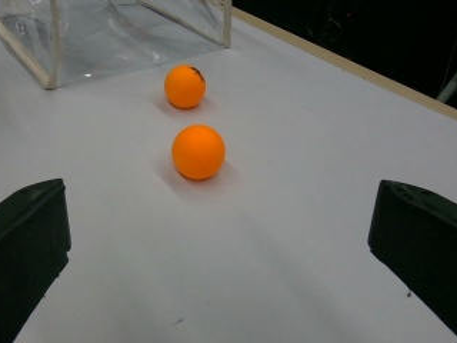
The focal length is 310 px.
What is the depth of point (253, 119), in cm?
30.5
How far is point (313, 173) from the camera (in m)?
0.257
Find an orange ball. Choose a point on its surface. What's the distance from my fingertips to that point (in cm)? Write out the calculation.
Where the fingertips would meet: pixel (216, 194), depth ≈ 11.2 cm
Orange ball: pixel (197, 146), depth ≈ 21.6 cm
Forward = object depth − fingertip depth = 21.6 − 11.2 = 10.4 cm
Right of the fingertips ≈ -0.5 cm
Down from the fingertips ≈ -2.6 cm
Straight-line distance = √(forward² + right² + down²) = √(10.4² + (-0.5)² + (-2.6)²) = 10.7 cm
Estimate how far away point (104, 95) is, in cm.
30.6
